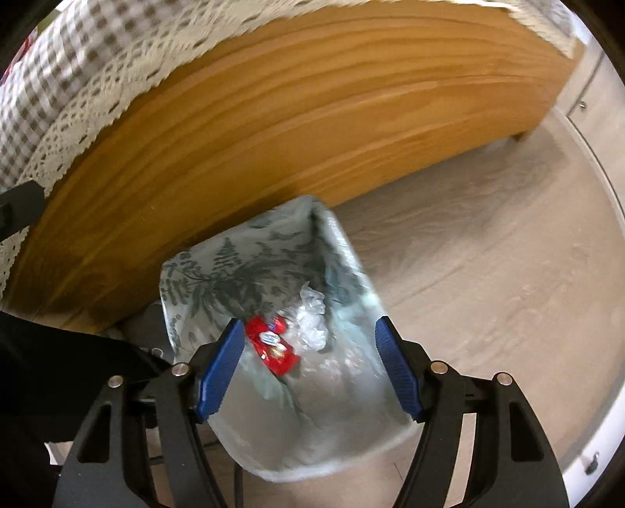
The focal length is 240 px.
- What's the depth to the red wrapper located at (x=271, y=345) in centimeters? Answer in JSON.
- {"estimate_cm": 39.7}
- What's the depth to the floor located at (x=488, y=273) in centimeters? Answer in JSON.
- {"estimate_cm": 37.1}
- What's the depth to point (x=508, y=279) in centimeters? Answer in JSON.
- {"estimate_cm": 35.9}
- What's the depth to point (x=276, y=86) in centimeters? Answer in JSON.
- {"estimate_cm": 16.0}
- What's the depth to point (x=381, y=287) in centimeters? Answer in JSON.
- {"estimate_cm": 40.2}
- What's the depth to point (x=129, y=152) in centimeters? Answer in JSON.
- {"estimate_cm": 14.7}
